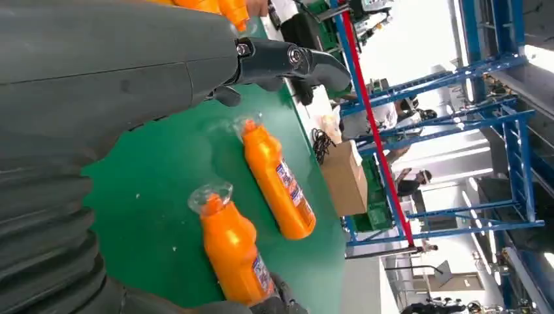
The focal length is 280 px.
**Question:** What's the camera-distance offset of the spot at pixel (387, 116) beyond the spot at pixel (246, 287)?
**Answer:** 2259 mm

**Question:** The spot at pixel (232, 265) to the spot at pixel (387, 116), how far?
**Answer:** 2558 mm

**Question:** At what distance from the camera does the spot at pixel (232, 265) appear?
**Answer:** 359 mm

